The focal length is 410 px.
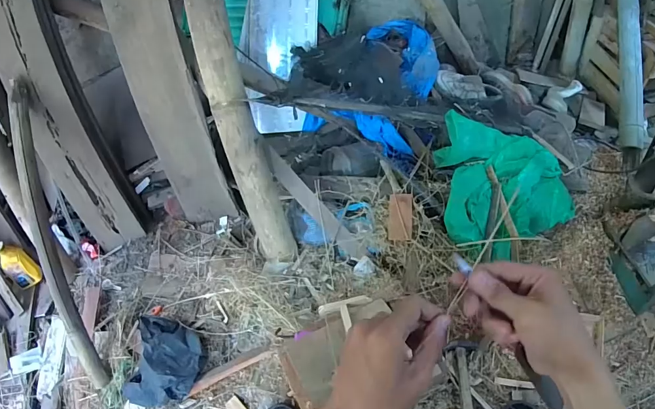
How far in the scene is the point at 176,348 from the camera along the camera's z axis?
88.0 centimetres

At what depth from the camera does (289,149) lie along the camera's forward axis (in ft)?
4.013

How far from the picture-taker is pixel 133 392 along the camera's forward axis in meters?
0.841

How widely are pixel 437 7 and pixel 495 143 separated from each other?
539mm

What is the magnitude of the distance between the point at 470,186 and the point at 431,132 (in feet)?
0.781

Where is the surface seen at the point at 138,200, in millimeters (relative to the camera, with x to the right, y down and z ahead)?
(-610, -19, 1194)

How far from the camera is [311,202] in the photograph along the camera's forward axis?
0.969m

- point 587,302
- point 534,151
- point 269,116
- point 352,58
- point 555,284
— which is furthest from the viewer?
point 269,116

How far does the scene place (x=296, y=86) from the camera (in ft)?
3.053

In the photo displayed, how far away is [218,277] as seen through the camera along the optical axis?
38.18 inches

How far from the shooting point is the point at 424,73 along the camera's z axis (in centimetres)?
116.5

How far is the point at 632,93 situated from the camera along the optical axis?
36.70 inches

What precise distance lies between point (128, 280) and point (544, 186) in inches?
46.07

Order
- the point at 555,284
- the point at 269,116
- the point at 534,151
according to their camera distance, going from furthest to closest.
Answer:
the point at 269,116 > the point at 534,151 > the point at 555,284

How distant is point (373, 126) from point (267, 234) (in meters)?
0.397

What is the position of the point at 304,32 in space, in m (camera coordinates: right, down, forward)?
(-0.089, -0.510, 1.134)

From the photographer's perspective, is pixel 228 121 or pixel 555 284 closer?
pixel 555 284

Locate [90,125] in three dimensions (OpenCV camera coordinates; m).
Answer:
(-0.684, -0.225, 0.986)

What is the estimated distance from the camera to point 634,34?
3.122ft

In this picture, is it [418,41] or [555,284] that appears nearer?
[555,284]

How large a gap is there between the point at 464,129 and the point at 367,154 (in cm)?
29.3

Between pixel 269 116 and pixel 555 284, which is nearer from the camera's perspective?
pixel 555 284

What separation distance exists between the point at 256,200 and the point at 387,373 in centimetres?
67.2
